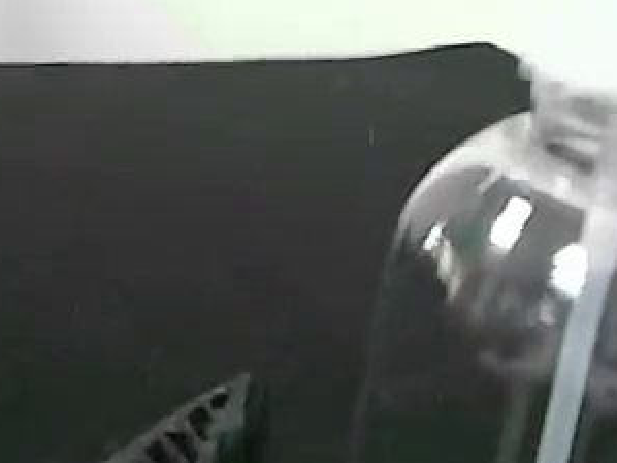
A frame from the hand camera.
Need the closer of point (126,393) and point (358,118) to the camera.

point (126,393)

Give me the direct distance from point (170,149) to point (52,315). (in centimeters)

approx. 12.9 cm

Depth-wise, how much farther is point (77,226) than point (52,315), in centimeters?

approx. 4.7 cm

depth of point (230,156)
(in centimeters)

approx. 34.8 cm

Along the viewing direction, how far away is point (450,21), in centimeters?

approx. 63.7 cm

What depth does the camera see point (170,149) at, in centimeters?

approx. 34.6 cm

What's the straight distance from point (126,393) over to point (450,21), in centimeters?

approx. 48.9 cm

